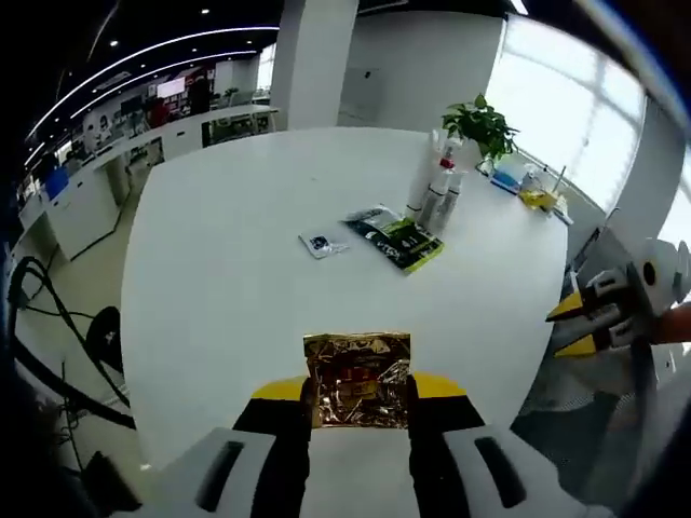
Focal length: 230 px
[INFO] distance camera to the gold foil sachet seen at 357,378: 10.2 cm
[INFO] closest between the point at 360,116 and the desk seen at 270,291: the desk seen at 270,291
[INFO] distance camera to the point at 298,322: 23.3 cm
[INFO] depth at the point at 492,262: 36.7 cm
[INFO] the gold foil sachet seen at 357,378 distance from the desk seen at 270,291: 18.5 cm
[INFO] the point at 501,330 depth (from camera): 26.2 cm
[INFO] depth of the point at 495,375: 21.5 cm
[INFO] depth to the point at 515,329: 26.7 cm
